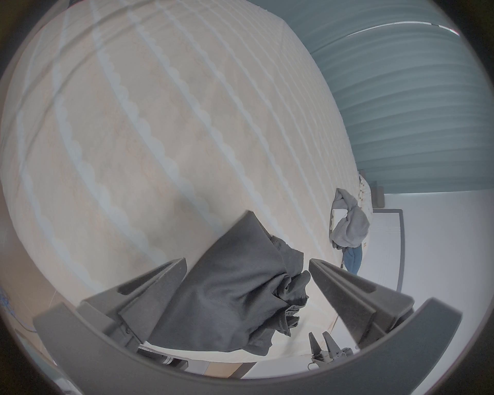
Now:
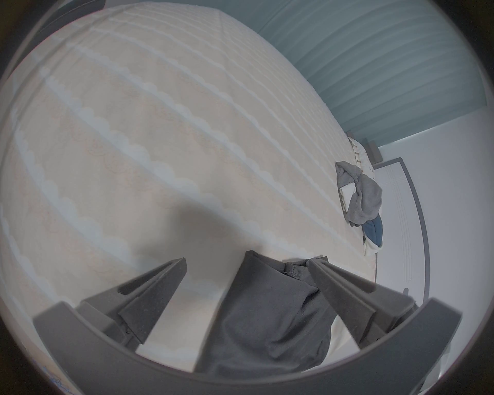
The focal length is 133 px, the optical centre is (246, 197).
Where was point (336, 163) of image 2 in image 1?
[337, 189]
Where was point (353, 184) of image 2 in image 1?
[345, 210]
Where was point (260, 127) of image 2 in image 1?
[285, 134]
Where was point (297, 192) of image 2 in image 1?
[296, 192]
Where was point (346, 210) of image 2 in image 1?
[332, 229]
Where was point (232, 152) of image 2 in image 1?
[261, 143]
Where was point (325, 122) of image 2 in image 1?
[341, 152]
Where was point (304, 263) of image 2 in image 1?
[284, 245]
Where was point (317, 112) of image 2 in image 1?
[337, 141]
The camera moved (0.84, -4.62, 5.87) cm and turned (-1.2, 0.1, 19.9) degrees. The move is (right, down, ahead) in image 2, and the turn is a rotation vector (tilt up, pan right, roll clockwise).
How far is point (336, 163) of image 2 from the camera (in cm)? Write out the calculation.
Match in image 1: (337, 189)
Lens distortion: too large to triangulate
Estimated depth ≈ 42.9 cm
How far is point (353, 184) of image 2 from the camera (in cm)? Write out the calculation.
Match in image 1: (345, 210)
Lens distortion: too large to triangulate
Estimated depth ≈ 37.2 cm
